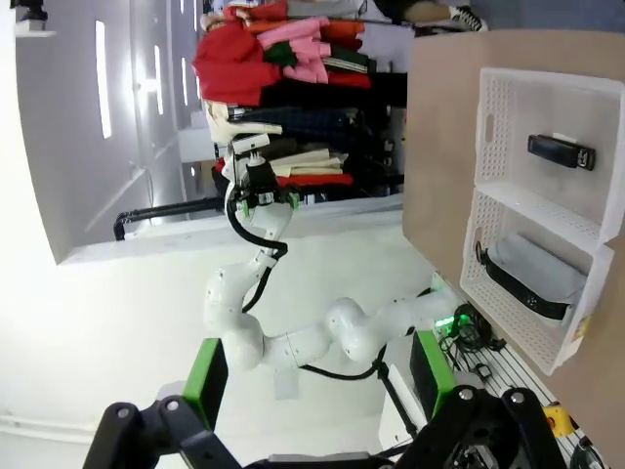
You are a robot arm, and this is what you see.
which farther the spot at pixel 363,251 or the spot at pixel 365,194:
The spot at pixel 365,194
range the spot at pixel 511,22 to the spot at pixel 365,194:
1.73m
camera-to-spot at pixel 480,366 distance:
0.91m
